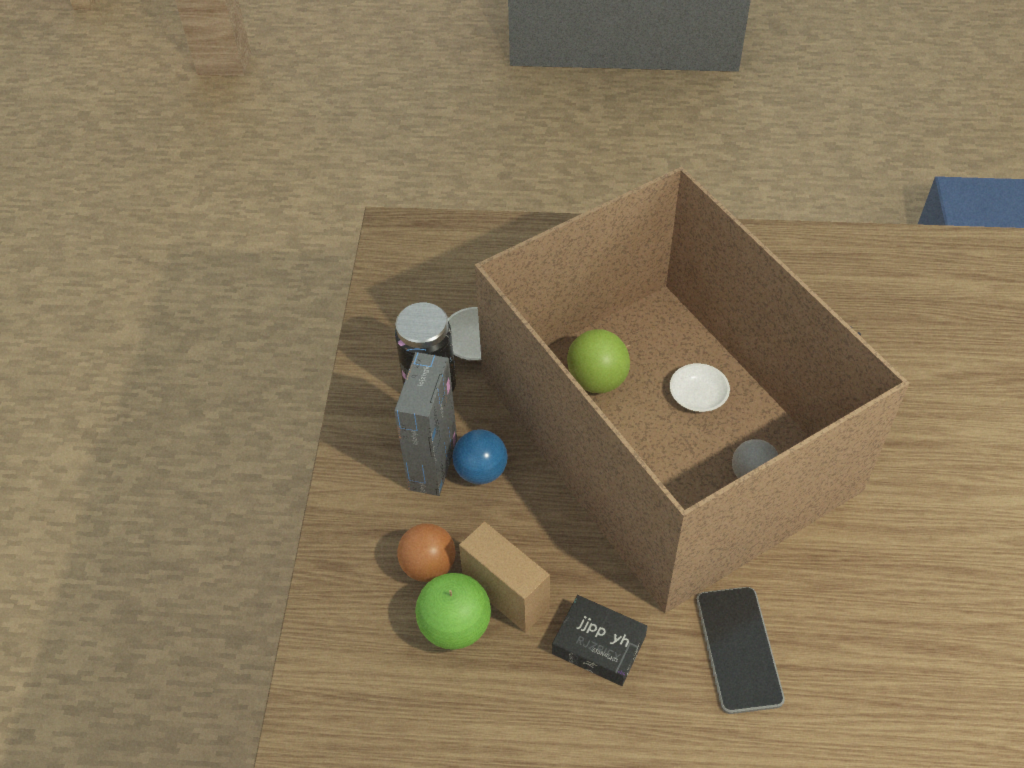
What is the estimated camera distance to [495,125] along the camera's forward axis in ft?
9.96

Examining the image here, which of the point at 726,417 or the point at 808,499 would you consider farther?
the point at 726,417

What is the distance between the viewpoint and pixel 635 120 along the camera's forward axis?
3.04 meters

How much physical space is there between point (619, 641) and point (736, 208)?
1.77 m

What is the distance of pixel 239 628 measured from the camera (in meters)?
2.20

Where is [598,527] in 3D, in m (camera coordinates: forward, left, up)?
(1.389, -0.103, -0.172)

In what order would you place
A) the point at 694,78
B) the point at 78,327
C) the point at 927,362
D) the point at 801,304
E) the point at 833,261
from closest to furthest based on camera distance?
the point at 801,304 < the point at 927,362 < the point at 833,261 < the point at 78,327 < the point at 694,78

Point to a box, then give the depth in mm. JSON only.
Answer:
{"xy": [426, 423], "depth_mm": 1297}

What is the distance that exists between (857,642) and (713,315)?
1.515 ft

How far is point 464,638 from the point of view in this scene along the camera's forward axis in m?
1.26

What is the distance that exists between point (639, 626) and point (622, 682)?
63 mm

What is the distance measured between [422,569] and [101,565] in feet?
4.00

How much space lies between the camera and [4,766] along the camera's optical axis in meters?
2.05

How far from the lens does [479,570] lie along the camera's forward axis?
4.232 ft

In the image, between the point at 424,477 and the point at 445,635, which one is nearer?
the point at 445,635

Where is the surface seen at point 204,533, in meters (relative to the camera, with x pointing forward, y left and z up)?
(2.326, 0.616, -0.299)

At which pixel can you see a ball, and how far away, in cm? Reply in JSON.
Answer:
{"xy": [426, 552], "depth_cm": 130.5}

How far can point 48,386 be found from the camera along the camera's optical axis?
2.56 m

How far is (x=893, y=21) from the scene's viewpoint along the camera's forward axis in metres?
3.26
